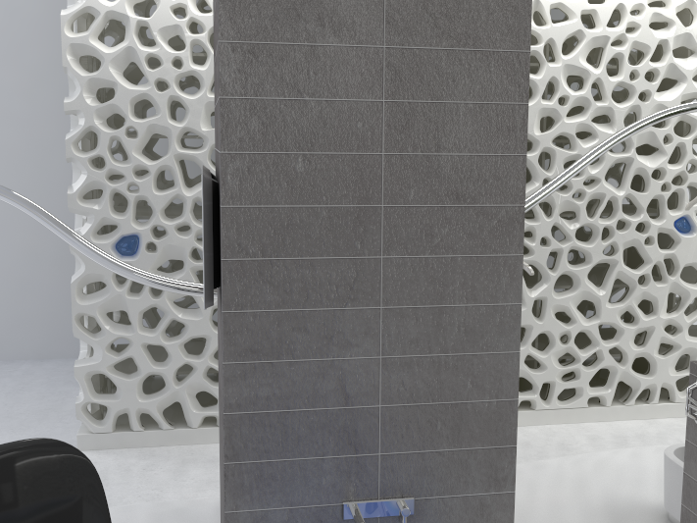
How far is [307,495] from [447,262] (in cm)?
72

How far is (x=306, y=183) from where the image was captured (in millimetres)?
2200

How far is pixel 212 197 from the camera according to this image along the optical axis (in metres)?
2.26

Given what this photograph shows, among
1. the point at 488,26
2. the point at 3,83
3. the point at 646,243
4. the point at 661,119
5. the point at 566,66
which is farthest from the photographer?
the point at 3,83

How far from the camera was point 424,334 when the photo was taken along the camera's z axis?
2.31 metres

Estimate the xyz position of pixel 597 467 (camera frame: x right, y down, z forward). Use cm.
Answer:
(130, 108, 451)

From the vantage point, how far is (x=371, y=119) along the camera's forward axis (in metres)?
2.20

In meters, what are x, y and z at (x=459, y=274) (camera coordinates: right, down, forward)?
(0.29, 0.03, 2.30)

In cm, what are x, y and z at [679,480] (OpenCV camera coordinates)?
(144, 95, 373)

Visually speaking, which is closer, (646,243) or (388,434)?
(388,434)

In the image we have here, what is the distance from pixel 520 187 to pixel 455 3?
1.65 feet

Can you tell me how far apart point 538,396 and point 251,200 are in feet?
12.7

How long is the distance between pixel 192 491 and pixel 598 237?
293cm

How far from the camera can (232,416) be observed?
88.6 inches

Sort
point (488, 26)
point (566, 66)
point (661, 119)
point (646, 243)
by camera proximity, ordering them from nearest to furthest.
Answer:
point (488, 26) → point (661, 119) → point (566, 66) → point (646, 243)

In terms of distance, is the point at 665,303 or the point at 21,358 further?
the point at 21,358

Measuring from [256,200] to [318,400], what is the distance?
0.55 metres

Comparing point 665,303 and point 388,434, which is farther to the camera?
point 665,303

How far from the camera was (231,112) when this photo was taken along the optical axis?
2145 mm

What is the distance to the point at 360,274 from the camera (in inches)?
88.7

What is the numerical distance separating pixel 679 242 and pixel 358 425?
13.1 ft

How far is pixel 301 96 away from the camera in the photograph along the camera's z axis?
2168 mm

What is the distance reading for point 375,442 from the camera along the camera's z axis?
232 cm
